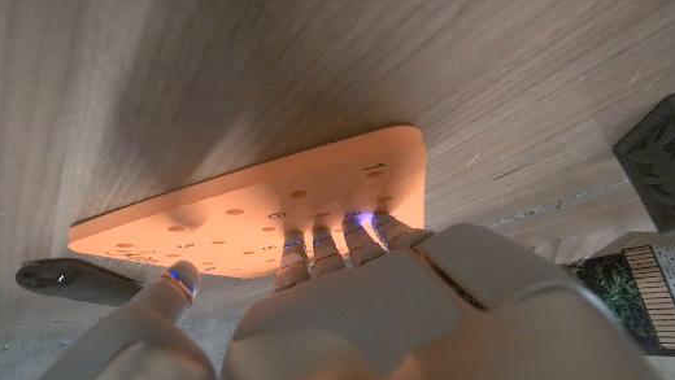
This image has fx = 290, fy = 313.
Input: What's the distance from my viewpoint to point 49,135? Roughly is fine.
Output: About 7 cm.
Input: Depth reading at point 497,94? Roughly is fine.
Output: About 9 cm.
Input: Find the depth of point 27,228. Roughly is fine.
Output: About 11 cm.
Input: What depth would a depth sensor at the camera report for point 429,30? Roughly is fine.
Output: About 7 cm.
